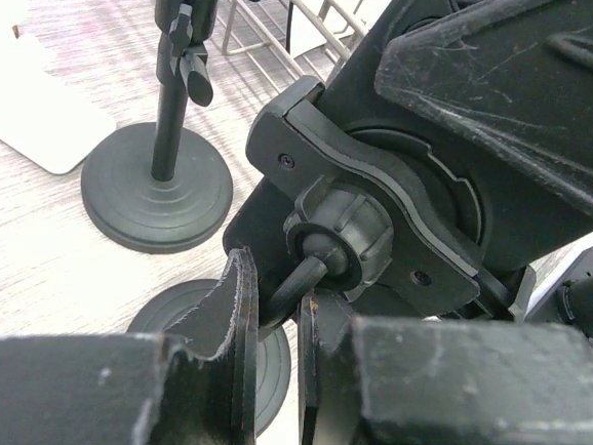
depth of the spot at pixel (214, 36)
Use cm. Round it. Number only. 41
depth of the spot at pixel (396, 97)
Use cm. Round it. Number only. 10
depth of the spot at pixel (277, 311)
Use cm. Round it. Number only. 12
depth of the spot at pixel (587, 81)
Use cm. Round it. Number only. 8
depth of the spot at pixel (271, 142)
Use cm. Round it. Number only. 12
depth of the spot at pixel (87, 39)
Use cm. Round it. Number only. 35
What distance is there between the spot at pixel (587, 81) and the spot at pixel (87, 39), in cm? Round it. Number only. 39
Give the depth of the spot at pixel (581, 13) relative to the camera. Use cm. Round it. Number only. 7
